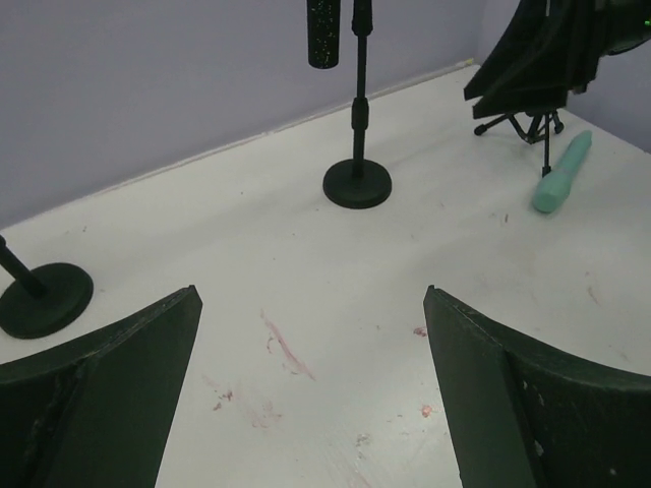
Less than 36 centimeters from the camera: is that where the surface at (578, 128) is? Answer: No
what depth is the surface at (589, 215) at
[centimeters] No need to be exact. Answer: 59 centimeters
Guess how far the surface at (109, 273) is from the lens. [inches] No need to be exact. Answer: 21 inches
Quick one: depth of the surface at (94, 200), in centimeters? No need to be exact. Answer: 63 centimeters
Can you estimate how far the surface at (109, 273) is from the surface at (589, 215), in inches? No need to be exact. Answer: 27 inches
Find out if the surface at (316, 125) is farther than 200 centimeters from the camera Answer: No
